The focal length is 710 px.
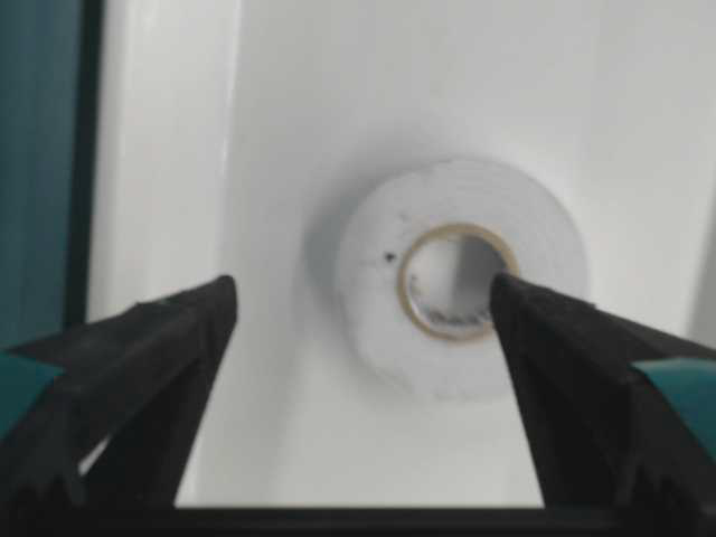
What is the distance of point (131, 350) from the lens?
0.113m

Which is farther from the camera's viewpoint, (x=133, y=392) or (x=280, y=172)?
(x=280, y=172)

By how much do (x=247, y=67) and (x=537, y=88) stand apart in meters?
0.091

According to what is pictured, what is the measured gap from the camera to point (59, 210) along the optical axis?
230 mm

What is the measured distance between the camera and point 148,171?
8.25 inches

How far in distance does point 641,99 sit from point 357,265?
10.0 cm

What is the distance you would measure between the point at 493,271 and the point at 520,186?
0.030m

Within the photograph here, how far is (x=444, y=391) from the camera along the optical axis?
217 mm

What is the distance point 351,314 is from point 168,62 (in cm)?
9.3

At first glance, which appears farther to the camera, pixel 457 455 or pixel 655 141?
pixel 457 455

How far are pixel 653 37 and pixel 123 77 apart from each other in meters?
0.154

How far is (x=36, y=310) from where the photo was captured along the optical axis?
0.234 metres

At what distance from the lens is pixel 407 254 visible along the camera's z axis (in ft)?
0.690

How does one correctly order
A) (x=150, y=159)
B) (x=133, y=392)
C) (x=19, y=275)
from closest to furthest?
1. (x=133, y=392)
2. (x=150, y=159)
3. (x=19, y=275)

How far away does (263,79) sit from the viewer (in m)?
0.227

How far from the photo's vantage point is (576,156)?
0.220 m

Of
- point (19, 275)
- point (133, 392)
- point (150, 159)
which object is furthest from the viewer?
point (19, 275)

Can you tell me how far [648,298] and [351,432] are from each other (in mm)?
107

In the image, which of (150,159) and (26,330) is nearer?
(150,159)

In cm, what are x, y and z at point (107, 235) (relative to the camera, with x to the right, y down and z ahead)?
(-6.8, -0.8, 20.0)

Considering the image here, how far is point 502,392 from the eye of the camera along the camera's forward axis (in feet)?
0.706

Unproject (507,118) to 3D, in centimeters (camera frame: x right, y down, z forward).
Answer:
(4.9, -4.5, 22.0)

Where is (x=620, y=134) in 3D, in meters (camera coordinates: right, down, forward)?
(0.083, -0.039, 0.217)
